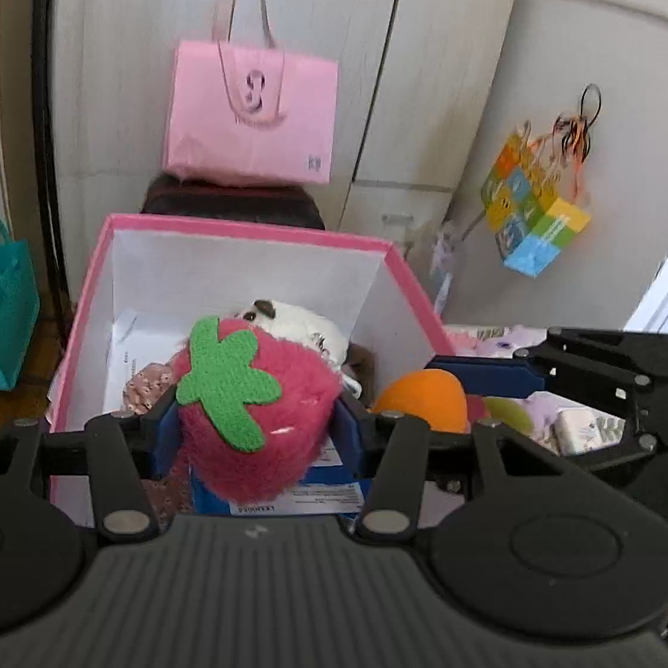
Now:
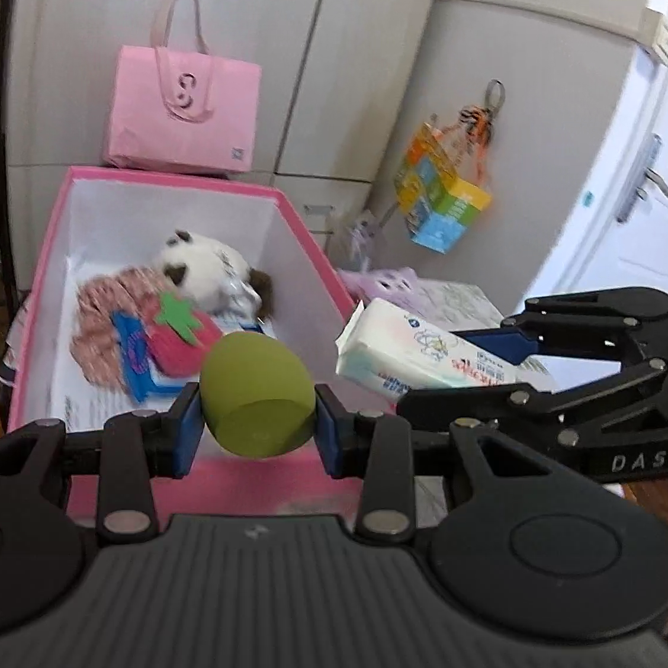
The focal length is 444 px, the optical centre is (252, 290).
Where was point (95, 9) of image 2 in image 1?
[146, 0]
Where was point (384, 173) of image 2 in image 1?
[467, 181]
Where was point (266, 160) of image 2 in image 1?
[344, 169]
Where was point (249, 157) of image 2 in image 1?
[327, 167]
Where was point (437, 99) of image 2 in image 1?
[526, 101]
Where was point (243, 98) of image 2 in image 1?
[318, 99]
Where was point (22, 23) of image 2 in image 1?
[65, 19]
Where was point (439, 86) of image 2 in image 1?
[527, 87]
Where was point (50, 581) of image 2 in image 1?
on the gripper
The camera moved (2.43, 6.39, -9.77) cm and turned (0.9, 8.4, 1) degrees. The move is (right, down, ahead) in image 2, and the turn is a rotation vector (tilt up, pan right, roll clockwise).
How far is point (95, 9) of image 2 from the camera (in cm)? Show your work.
Match in image 1: (146, 0)
Lens distortion: too large to triangulate
Estimated depth ≈ 76.4 cm
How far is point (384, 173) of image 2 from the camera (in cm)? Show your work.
Match in image 1: (467, 181)
Lens distortion: too large to triangulate
Estimated depth ≈ 129.1 cm
